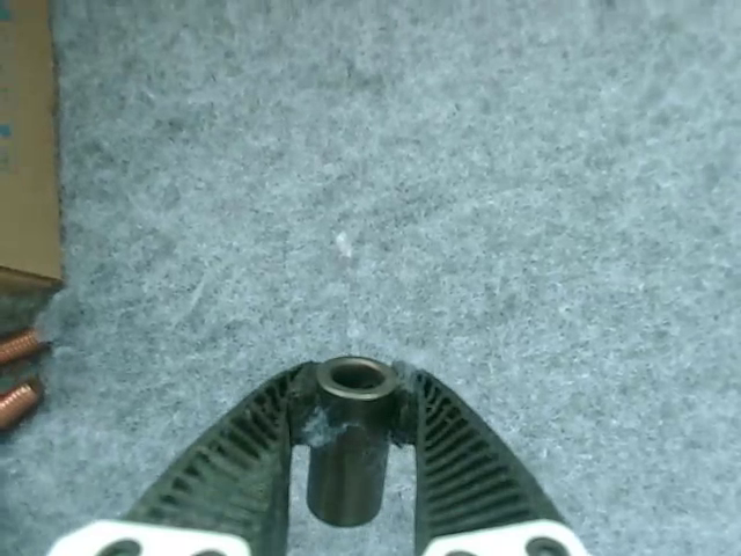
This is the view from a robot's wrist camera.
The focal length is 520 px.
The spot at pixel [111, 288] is 0 millimetres above the table.
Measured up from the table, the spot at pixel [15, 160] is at 22 millimetres.
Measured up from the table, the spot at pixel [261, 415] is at 74 millimetres.
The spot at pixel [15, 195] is 22 millimetres above the table.
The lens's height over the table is 177 millimetres.
